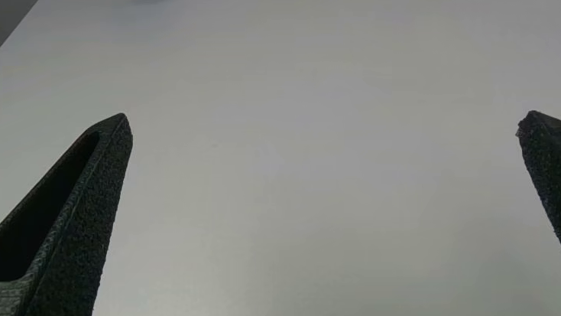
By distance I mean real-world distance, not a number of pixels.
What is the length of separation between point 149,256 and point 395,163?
14.9 centimetres

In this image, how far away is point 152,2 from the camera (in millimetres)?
501

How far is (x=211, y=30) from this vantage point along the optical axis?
44.0 cm

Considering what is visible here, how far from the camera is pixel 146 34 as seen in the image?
0.450 meters

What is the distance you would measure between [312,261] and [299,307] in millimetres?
26

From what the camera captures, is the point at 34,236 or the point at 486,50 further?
the point at 486,50

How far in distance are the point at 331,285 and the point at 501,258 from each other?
8.3cm

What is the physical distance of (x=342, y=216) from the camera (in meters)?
0.268

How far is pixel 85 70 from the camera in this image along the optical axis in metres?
0.414

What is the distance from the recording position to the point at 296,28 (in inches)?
16.64

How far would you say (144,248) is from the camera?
0.270 meters

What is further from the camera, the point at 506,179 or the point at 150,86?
the point at 150,86

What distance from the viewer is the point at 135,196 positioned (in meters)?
0.299

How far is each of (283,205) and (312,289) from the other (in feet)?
0.187

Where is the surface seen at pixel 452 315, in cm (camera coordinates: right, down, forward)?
(7.6, 7.0, 21.9)

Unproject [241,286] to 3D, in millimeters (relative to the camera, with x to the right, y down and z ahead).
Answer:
(-19, 63, 244)

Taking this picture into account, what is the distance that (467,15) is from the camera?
405 millimetres

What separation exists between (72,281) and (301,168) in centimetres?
21.6

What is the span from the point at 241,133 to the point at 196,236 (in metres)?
0.085

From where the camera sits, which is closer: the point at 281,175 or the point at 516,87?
the point at 281,175

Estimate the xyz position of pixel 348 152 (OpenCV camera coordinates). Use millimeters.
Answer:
(42, -3, 303)

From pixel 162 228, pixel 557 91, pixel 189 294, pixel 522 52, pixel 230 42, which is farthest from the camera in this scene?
pixel 230 42

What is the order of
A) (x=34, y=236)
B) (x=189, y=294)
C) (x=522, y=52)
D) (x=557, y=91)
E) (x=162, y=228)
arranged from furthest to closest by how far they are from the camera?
(x=522, y=52), (x=557, y=91), (x=162, y=228), (x=189, y=294), (x=34, y=236)
